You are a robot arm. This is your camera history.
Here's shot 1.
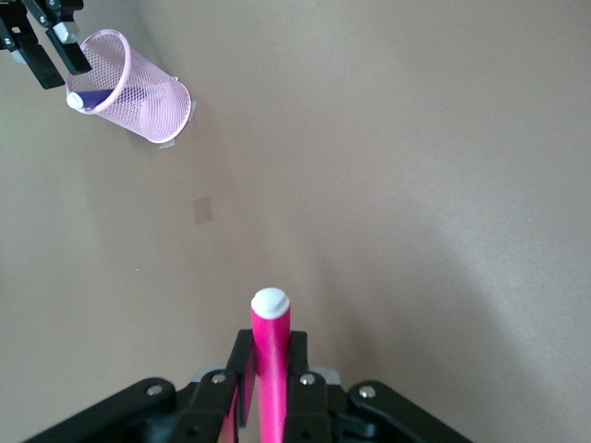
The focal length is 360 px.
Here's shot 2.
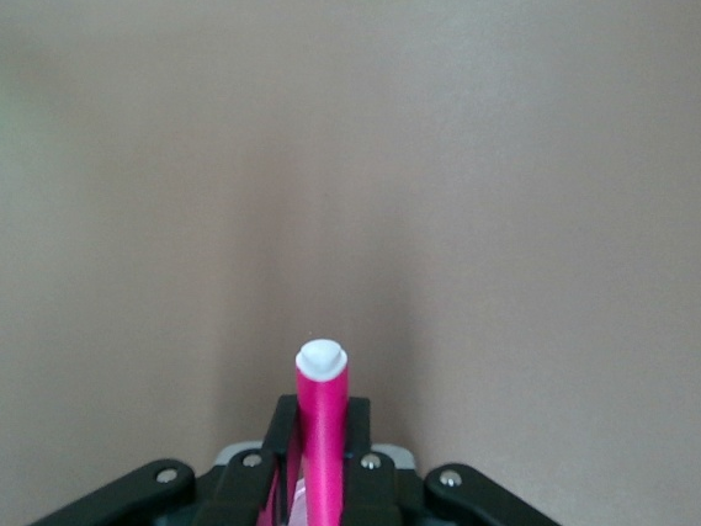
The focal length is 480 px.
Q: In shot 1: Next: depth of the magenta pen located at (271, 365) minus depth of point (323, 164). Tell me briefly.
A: Looks like -20.8 cm.
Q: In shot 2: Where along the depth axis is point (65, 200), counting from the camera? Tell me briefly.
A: Roughly 40.4 cm from the viewpoint.
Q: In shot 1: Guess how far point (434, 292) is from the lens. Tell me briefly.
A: Depth: 29.8 cm.
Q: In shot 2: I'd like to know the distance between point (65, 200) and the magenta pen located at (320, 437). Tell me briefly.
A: The distance is about 36.6 cm.
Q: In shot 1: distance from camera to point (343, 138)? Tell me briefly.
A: The camera is 34.7 cm from point (343, 138).
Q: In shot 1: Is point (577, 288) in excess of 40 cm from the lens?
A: No
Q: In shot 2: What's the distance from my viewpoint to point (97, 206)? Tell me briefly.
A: Around 39.7 cm.
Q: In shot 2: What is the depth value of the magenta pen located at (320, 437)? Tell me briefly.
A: Roughly 14.1 cm.
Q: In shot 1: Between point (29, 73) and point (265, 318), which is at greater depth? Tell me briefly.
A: Point (29, 73), it's more distant.
